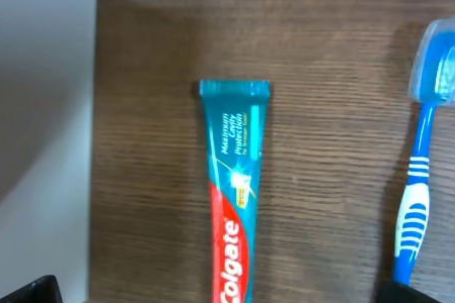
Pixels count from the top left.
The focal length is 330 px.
From the camera's view, to sweep the blue toothbrush at [449, 52] away from the gripper, do you sweep to the left? Answer: No.
Printing this photo line by line beginning at the top, would the toothpaste tube at [234, 98] start printing earlier than the blue toothbrush at [449, 52]? Answer: No.
Measured horizontally, which is nearer the right border of the photo: the toothpaste tube at [234, 98] or the blue toothbrush at [449, 52]? Answer: The blue toothbrush.
Picture a shutter sliding up over the image from the bottom. Which gets covered first: the toothpaste tube at [234, 98] or the blue toothbrush at [449, 52]? Answer: The toothpaste tube.
